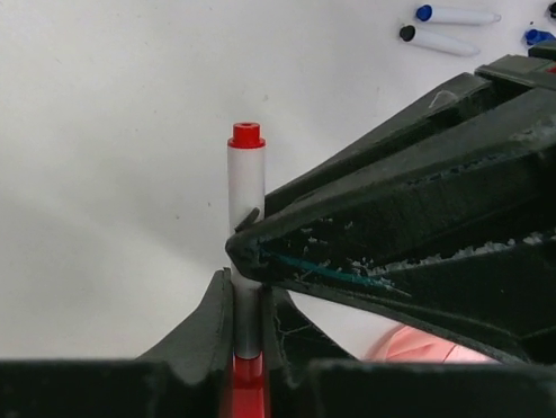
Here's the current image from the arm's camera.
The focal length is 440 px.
Query: For this image, determine the depth of the surface at (429, 33). Use centimeters.
Result: 29.7cm
Query: For this image, determine the depth of the surface at (316, 295). Use centimeters.
Result: 11.0cm
Query: For this image, determine the depth of the surface at (378, 85). Use centimeters.
Result: 29.5cm
Query: For this image, determine the depth of the surface at (438, 156). Use centimeters.
Result: 9.2cm
Query: For this image, determine the depth of the surface at (283, 310). Use centimeters.
Result: 10.4cm
Query: For this image, determine the depth of the surface at (0, 141). Use centimeters.
Result: 18.6cm
